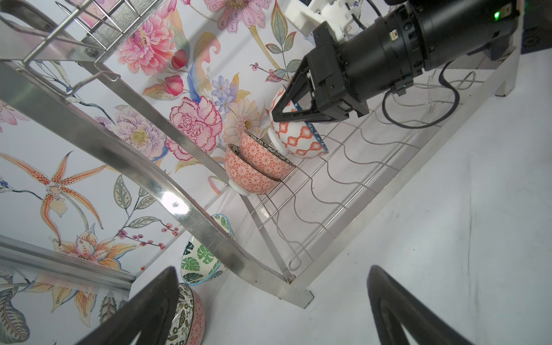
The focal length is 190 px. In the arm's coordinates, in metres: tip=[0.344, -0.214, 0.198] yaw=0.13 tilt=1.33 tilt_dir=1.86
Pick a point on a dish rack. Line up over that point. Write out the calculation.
Dish rack: pixel (343, 179)
Going straight down, the gripper lands at: (371, 335)
Offset right in the picture ≈ 0.026 m, ignoring height (the point only appears left of the landing spot because of the viewpoint)
Offset up in the picture ≈ 0.193 m
Picture right, in the arm's axes = (cos(yaw), sin(yaw)) = (cos(0.13), sin(0.13)) = (0.992, 0.130)
Picture up, in the arm's axes = (-sin(yaw), cos(yaw)) = (-0.130, 0.992)
Move = offset right * picture right + offset up * picture up = 0.026 * (0.992, 0.130) + 0.193 * (-0.130, 0.992) = (0.001, 0.195) m
Goal = tip + move = (0.344, -0.214) + (0.001, 0.195) = (0.345, -0.019) m
Length of the move = sqrt(0.001^2 + 0.195^2) = 0.195 m
Lined up before the move (within 0.02 m)? 0.195 >= 0.02, so no
